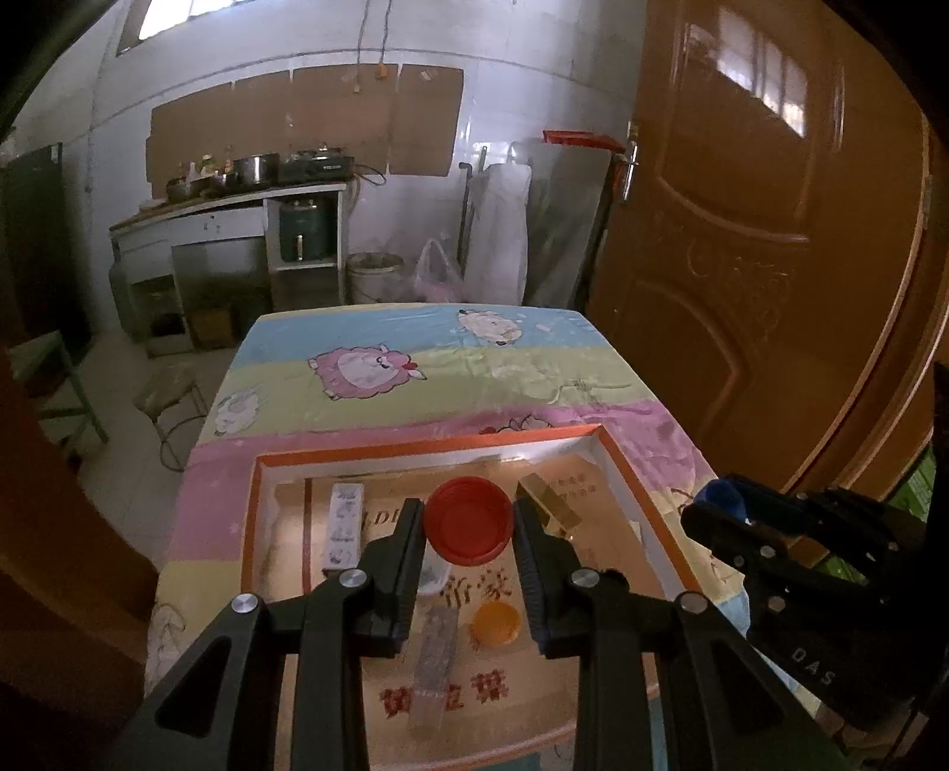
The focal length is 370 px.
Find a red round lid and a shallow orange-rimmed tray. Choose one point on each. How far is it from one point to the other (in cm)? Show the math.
Red round lid: at (469, 515), depth ≈ 11.9 cm
Shallow orange-rimmed tray: at (512, 702), depth ≈ 16.9 cm
Offset across the image ≈ 14.3 cm
Depth offset = 16.9 - 11.9 = 5.0 cm
Total distance = √(offset across the image² + depth offset²) = √(14.3² + 5.0²) = 15.1 cm
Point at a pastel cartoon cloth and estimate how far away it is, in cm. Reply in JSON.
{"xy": [357, 376], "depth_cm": 39.3}
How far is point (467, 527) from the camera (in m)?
0.118
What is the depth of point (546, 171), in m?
1.410
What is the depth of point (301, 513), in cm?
25.1
